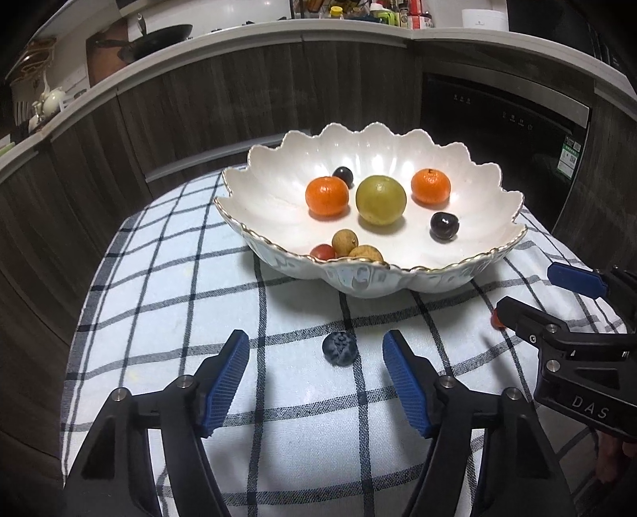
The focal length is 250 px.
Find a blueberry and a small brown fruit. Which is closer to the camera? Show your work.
Blueberry: pixel (339, 347), depth ≈ 14.1 cm
Small brown fruit: pixel (343, 241), depth ≈ 19.0 cm
Compare the depths: 14.1 < 19.0
Closer to the camera: blueberry
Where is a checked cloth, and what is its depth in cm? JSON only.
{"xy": [313, 437], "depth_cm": 11.4}
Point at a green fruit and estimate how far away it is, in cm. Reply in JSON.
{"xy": [381, 198], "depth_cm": 19.9}
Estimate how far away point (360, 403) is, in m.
0.127
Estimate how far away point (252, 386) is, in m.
0.138
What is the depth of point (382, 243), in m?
0.212
